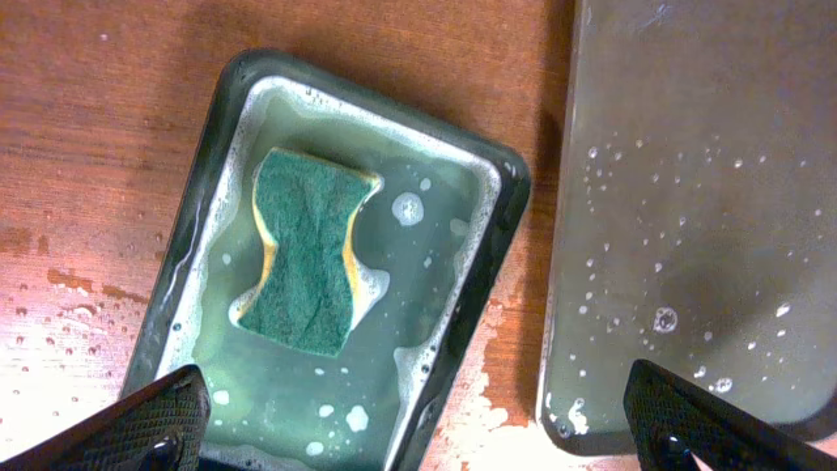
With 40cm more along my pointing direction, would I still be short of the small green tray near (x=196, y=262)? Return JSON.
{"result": false}
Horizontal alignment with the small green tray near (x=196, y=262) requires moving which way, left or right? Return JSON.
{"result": "left"}
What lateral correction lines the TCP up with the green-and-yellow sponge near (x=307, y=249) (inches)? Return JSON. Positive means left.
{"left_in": 2.7}
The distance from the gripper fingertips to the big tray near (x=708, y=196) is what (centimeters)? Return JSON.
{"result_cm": 32.5}
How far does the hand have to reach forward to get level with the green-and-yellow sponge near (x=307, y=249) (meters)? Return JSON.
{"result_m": 0.153}
